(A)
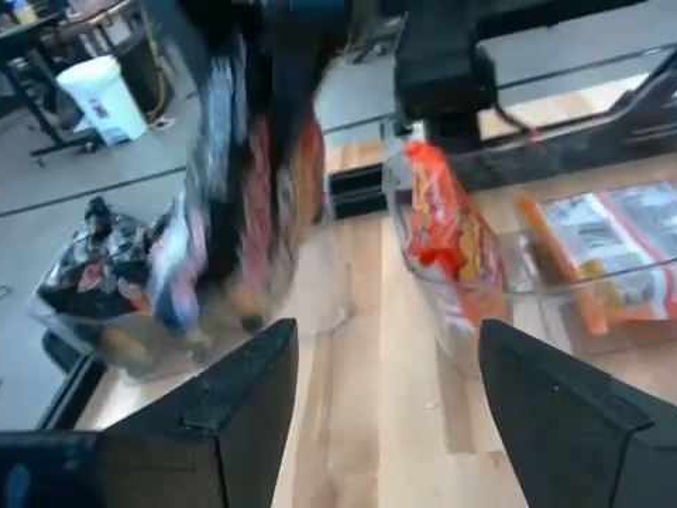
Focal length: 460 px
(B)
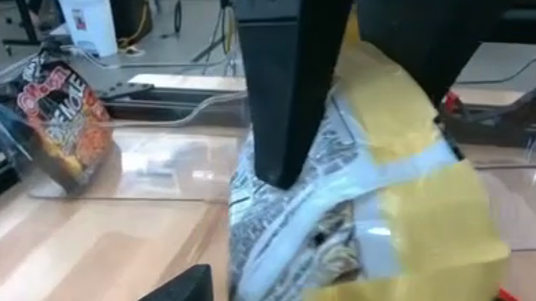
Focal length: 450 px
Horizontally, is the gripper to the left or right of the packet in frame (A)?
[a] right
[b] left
b
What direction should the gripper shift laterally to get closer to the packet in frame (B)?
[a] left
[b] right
a
